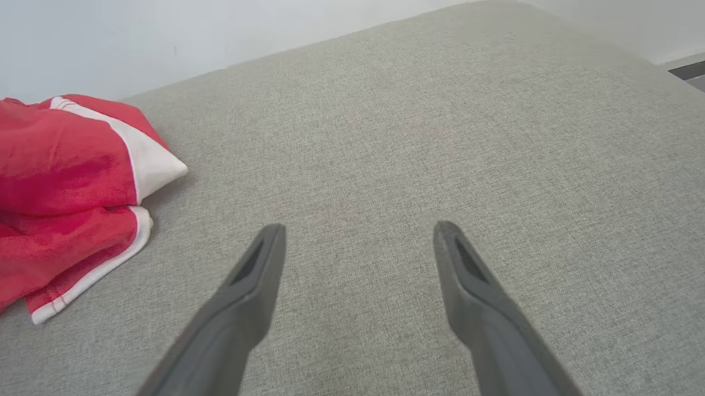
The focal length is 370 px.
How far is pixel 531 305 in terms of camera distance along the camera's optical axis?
16.1 centimetres

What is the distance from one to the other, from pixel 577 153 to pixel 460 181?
0.074 m

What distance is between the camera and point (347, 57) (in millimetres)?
385

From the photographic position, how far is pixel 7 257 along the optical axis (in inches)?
7.71

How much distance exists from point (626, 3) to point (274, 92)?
0.675 metres

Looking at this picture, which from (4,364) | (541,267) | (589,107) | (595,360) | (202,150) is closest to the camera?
(595,360)

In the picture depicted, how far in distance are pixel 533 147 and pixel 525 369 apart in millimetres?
199

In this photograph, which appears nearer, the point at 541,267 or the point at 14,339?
the point at 541,267

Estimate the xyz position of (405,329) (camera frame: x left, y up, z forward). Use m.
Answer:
(-0.024, -0.061, 0.165)

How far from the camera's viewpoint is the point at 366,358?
0.525 ft

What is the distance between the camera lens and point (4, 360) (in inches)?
7.77

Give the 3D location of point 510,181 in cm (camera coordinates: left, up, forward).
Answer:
(-9.4, 1.0, 21.5)

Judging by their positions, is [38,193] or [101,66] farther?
[101,66]

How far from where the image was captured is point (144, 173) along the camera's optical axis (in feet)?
0.780

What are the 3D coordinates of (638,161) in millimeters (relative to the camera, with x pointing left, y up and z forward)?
(-168, 22, 207)

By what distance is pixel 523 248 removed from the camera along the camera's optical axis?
0.182 m

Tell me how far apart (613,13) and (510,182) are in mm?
653

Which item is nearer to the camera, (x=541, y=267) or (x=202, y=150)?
(x=541, y=267)

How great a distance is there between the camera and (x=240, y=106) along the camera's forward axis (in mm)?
340

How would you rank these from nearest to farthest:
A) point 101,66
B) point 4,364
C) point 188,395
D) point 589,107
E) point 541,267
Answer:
point 188,395 < point 541,267 < point 4,364 < point 589,107 < point 101,66

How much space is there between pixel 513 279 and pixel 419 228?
0.056 metres

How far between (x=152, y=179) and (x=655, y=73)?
1.224 ft

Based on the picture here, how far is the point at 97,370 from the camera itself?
0.183 m
